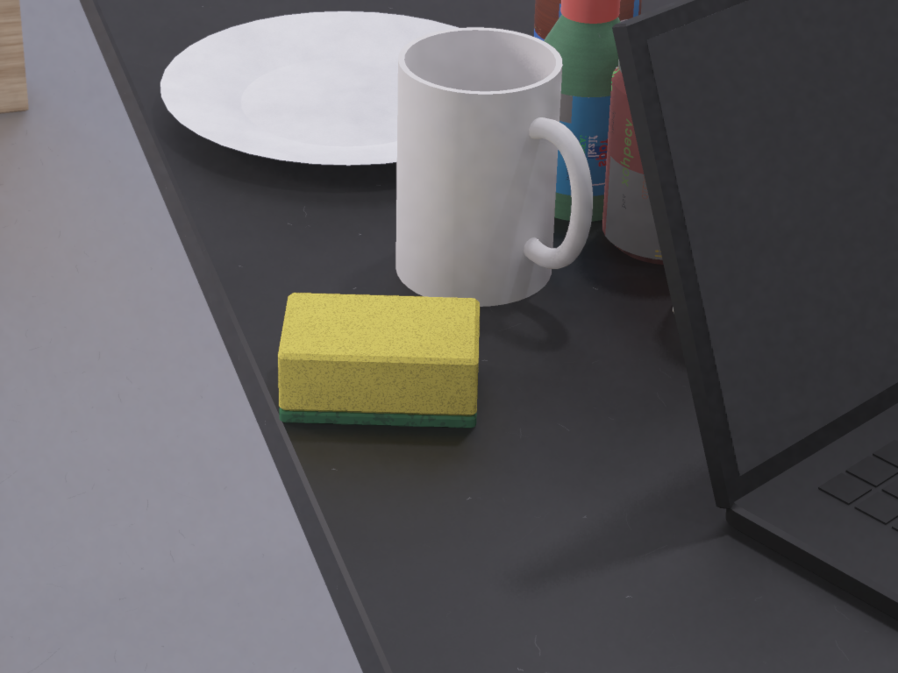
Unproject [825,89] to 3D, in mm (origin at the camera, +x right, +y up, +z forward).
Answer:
(162, 106, 938)

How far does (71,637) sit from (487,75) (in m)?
1.385

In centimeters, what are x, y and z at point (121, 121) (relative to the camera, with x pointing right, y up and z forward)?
(-51.4, 33.8, 342.6)

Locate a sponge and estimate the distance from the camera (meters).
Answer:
(379, 360), 0.960 meters

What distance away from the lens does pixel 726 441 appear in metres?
0.907

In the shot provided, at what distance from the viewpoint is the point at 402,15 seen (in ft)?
4.415

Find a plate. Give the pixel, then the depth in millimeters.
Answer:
(297,86), 1279 millimeters

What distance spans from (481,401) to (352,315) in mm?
70

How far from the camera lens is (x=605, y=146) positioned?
1.130 metres

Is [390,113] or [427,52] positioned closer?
[427,52]

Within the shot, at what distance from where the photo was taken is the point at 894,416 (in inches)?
38.24

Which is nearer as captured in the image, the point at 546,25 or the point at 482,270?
the point at 482,270

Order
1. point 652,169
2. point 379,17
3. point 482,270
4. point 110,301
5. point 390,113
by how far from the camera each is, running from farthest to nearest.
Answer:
point 110,301 → point 379,17 → point 390,113 → point 482,270 → point 652,169

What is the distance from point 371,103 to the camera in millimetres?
1261

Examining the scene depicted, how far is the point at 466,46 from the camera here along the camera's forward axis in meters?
1.081

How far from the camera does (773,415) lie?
0.925 m

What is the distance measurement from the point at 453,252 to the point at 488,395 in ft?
0.292

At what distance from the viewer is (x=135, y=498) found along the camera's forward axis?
2552mm

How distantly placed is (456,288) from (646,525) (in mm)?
199
